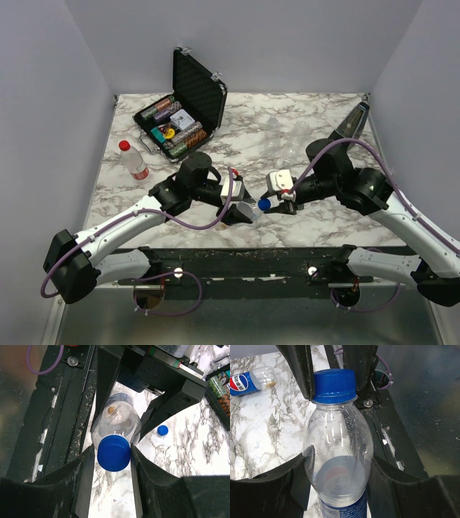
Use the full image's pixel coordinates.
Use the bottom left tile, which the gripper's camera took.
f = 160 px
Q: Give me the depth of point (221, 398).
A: I'd estimate 48.2 centimetres.
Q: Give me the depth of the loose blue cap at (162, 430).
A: I'd estimate 45.6 centimetres.
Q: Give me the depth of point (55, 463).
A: I'd estimate 40.2 centimetres.
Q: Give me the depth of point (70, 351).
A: I'd estimate 45.5 centimetres.
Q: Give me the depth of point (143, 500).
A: I'd estimate 7.0 centimetres.
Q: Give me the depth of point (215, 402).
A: I'd estimate 48.8 centimetres.
